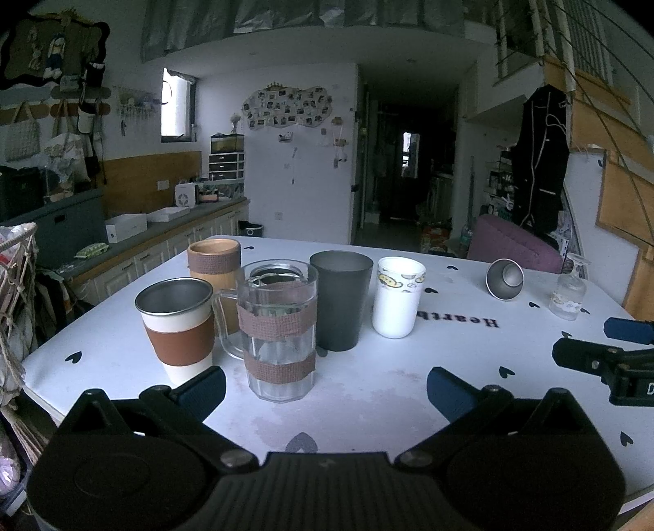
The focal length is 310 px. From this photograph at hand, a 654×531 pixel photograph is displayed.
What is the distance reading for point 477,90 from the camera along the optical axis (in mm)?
1713

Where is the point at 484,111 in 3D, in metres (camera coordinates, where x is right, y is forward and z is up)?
(1.106, 1.637, 1.310)

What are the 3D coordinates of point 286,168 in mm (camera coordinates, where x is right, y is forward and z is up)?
(-397, 2784, 1273)

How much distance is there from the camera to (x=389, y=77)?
2.544 metres

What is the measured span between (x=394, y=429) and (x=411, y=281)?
17.3cm

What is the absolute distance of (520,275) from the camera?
48.8cm

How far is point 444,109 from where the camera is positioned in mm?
3333

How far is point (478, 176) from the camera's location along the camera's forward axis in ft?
7.548

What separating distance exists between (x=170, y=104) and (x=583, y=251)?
3.274 m

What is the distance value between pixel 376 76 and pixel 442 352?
3.237m

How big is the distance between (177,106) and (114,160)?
1105 mm

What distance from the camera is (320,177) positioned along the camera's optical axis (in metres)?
2.770

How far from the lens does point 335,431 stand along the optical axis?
259 millimetres

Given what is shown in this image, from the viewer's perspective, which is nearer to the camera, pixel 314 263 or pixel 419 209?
pixel 314 263

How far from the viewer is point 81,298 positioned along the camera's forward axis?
1122mm

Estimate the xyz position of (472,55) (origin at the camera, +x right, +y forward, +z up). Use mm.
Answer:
(1082, 1527, 1803)

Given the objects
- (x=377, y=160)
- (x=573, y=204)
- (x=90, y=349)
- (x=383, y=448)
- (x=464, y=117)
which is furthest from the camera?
(x=377, y=160)

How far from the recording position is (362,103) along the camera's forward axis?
276.8cm

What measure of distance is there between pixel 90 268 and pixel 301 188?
2.134m

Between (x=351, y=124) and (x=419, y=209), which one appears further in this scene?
(x=419, y=209)

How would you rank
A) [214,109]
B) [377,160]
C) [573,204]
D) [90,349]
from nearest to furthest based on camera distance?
[90,349] < [573,204] < [214,109] < [377,160]

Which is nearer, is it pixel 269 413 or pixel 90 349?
pixel 269 413

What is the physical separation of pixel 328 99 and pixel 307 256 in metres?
2.480
